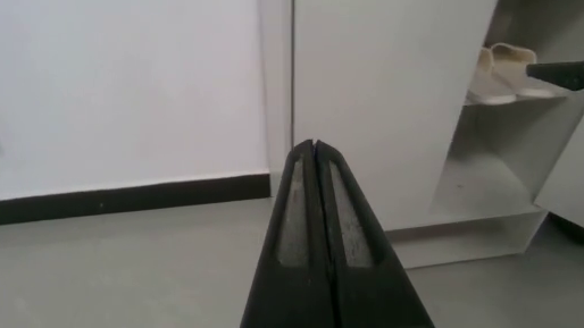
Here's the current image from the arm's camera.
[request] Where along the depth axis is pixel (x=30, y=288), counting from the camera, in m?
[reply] 0.638 m
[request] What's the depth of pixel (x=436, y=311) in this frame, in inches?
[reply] 24.6 in
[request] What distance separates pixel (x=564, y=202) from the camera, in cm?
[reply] 59.2 cm
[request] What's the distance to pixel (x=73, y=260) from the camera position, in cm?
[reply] 67.8 cm
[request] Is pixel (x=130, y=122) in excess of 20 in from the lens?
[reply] yes
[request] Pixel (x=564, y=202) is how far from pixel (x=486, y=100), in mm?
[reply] 228 mm
